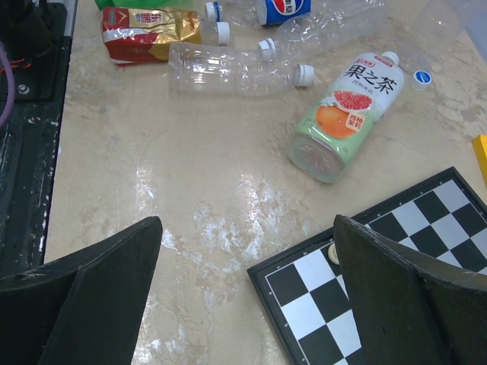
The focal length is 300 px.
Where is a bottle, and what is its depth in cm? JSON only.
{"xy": [327, 140], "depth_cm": 33.7}
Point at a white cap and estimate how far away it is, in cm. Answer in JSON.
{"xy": [222, 26], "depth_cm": 45.6}
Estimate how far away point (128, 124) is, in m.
0.418
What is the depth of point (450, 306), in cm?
6.3
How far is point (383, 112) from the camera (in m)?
0.373
